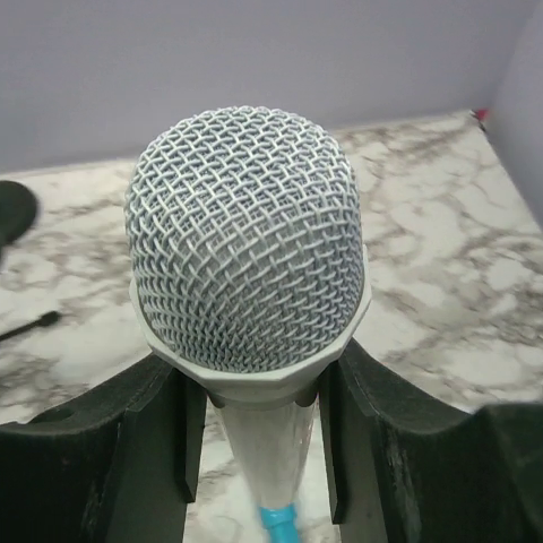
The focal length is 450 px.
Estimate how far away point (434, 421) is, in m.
0.068
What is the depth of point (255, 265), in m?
0.078
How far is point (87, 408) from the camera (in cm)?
7.8
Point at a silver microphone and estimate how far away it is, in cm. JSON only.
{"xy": [250, 285], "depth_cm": 7.9}
